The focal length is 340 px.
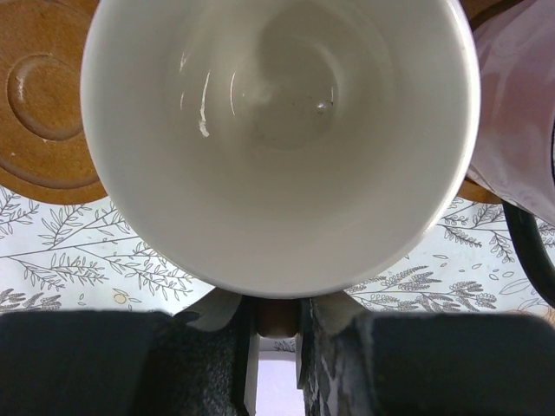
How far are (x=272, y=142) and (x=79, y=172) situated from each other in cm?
10.7

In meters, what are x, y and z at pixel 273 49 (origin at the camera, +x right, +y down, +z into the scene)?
(-0.003, -0.063, 0.131)

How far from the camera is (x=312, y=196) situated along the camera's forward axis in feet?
0.355

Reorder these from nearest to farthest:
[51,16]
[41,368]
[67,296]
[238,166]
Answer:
1. [41,368]
2. [238,166]
3. [51,16]
4. [67,296]

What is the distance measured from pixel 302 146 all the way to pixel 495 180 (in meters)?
0.077

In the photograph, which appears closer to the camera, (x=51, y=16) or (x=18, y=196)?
(x=51, y=16)

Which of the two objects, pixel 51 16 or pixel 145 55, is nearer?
pixel 145 55

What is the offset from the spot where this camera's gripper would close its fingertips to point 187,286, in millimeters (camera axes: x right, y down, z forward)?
(-57, 28, 61)

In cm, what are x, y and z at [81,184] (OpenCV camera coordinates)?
(-10.6, -1.5, 18.0)

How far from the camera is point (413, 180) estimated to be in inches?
3.28

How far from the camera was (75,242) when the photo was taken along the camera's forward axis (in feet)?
0.661

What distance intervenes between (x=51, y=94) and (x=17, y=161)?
0.041 meters

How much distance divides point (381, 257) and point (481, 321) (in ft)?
0.148

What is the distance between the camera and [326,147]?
0.442 ft

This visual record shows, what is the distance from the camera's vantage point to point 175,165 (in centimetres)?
9.4

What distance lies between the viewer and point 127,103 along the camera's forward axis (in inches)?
3.08

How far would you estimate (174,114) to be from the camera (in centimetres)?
9.5

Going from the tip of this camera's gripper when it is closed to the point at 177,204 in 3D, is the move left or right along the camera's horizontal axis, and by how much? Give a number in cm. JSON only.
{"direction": "left", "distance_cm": 2.6}

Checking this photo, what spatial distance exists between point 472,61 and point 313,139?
0.083 metres

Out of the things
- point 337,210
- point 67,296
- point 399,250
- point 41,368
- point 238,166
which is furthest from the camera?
point 67,296

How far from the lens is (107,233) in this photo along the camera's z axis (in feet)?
0.654

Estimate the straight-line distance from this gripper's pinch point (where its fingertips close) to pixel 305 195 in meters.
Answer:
0.047

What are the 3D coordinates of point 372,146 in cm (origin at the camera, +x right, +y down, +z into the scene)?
(2.9, -2.1, 10.7)

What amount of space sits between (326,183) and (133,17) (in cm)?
6.9

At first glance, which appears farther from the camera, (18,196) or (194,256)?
(18,196)

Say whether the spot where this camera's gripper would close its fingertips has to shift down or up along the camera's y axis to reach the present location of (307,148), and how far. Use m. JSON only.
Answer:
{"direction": "up", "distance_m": 0.046}

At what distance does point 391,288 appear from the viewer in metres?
0.210
